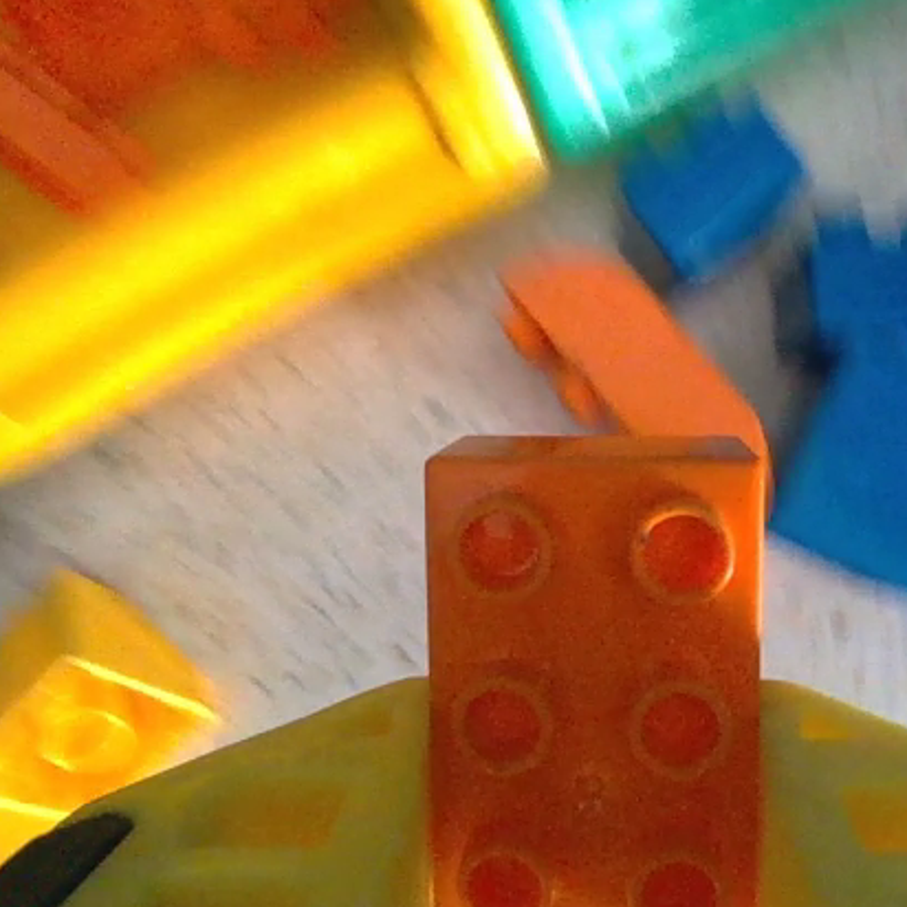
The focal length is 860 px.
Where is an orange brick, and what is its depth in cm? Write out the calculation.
Pixel: (595, 705)
Edges: (432, 690), (758, 690)
Apparent size = 758 - 432 = 326 px
Physical size ≈ 3.0 cm
Depth = focal length × physical size / apparent size = 860 × 3.0 / 326 = 7.9 cm
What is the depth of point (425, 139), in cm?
14.8
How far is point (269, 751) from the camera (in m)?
0.073
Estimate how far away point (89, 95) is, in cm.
15.9
